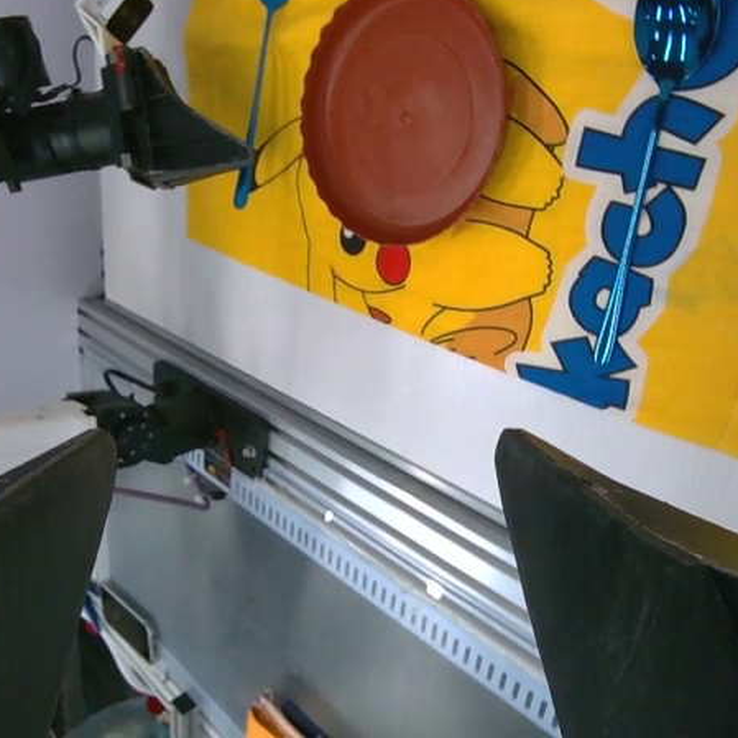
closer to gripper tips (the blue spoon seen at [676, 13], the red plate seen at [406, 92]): The blue spoon
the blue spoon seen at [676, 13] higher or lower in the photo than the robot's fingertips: Higher
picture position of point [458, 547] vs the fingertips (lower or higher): Lower
